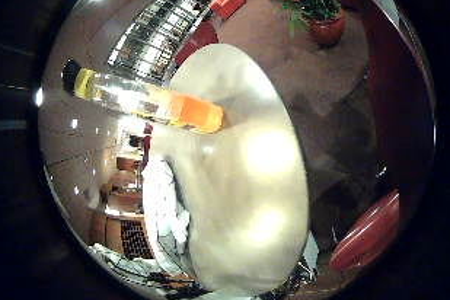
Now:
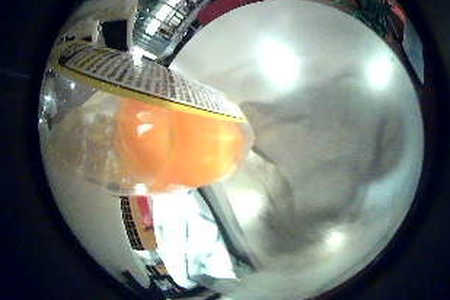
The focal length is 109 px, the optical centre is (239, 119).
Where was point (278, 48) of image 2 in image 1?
[192, 83]
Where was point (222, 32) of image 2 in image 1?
[180, 77]
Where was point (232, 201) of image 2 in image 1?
[178, 161]
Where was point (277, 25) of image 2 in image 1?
[195, 69]
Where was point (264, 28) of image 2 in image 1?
[191, 72]
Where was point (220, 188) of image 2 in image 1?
[176, 157]
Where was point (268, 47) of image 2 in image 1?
[190, 83]
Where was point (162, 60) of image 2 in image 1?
hidden
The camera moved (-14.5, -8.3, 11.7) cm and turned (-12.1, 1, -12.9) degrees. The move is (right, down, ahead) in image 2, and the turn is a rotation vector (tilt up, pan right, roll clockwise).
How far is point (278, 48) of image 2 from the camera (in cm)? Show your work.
Match in image 1: (192, 83)
Lens distortion: too large to triangulate
Depth ≈ 11.8 cm
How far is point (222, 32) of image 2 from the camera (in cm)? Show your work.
Match in image 1: (180, 77)
Lens distortion: too large to triangulate
Depth ≈ 21.3 cm
